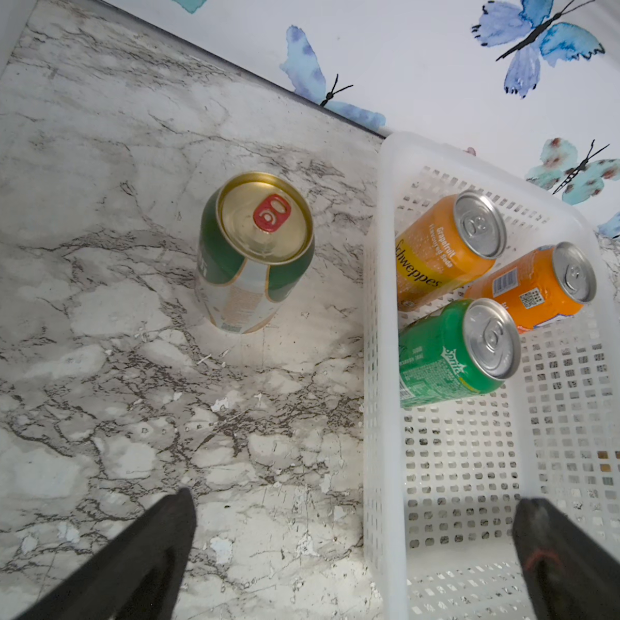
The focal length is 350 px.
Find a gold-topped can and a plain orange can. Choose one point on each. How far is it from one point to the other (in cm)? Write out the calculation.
Gold-topped can: pixel (257, 222), depth ≈ 18.7 cm
Plain orange can: pixel (449, 246), depth ≈ 25.2 cm
Gap across the image ≈ 12.2 cm
Depth gap = 25.2 − 18.7 = 6.5 cm
Straight-line distance = √(gap across the image² + depth gap²) = √(12.2² + 6.5²) = 13.8 cm
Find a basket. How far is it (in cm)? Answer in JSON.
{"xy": [553, 437], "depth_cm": 35.0}
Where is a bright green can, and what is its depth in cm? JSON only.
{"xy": [460, 347], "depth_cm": 22.3}
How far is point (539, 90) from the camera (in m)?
0.39
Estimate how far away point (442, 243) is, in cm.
25.5
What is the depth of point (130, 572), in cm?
7.3
